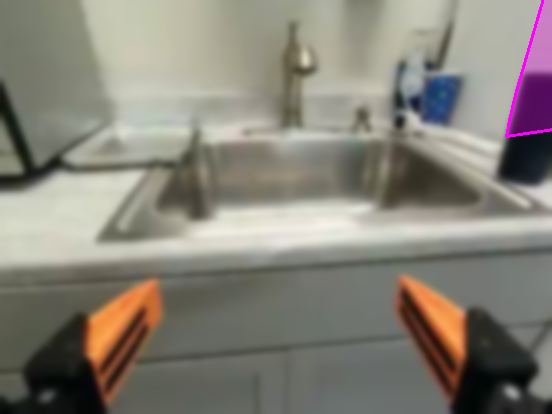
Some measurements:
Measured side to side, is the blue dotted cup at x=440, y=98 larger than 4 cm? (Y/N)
Y
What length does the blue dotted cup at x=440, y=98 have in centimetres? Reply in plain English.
I'd guess 12.4 cm.
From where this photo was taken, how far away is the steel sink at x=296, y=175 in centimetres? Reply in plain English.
About 80.8 cm.
